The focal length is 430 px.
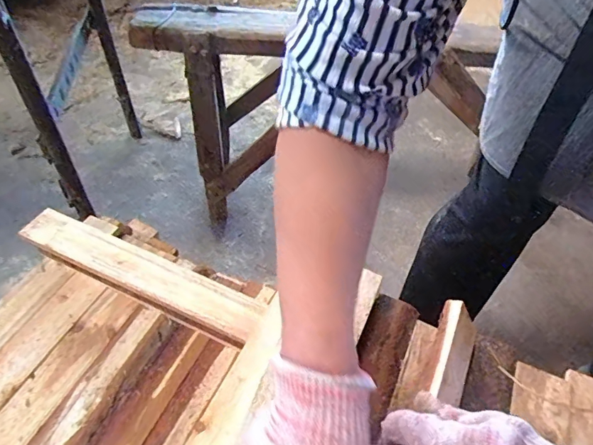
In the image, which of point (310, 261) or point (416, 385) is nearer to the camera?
point (310, 261)

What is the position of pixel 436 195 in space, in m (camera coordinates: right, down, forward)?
(0.422, -0.080, 1.286)

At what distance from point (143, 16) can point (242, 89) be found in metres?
0.780

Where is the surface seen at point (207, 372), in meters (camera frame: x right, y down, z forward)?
(-0.100, 0.170, 0.481)

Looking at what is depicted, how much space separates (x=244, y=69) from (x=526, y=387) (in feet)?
4.773

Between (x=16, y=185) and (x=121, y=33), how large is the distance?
1.155m

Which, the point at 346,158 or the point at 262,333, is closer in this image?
the point at 346,158

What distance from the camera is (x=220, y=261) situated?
1010 millimetres

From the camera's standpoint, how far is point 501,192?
1.563 ft

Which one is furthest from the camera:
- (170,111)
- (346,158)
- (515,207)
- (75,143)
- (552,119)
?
(170,111)

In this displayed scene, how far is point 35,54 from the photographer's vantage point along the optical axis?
1663 mm

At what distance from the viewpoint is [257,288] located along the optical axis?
1.835ft

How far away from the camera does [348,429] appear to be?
0.260 metres

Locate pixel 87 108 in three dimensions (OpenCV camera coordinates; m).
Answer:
(-0.715, -0.390, 1.456)

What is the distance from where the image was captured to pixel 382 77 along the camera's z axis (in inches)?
10.33

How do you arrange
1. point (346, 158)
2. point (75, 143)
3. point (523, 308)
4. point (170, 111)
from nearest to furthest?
point (346, 158)
point (523, 308)
point (75, 143)
point (170, 111)

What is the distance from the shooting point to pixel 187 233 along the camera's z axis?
42.42 inches

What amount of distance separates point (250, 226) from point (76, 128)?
725mm

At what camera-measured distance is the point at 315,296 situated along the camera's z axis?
28.1 centimetres

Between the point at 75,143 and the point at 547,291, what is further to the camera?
the point at 75,143

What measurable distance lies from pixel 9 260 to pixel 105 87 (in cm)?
82.3

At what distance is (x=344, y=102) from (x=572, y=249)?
1104 mm

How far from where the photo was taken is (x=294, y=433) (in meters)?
0.261
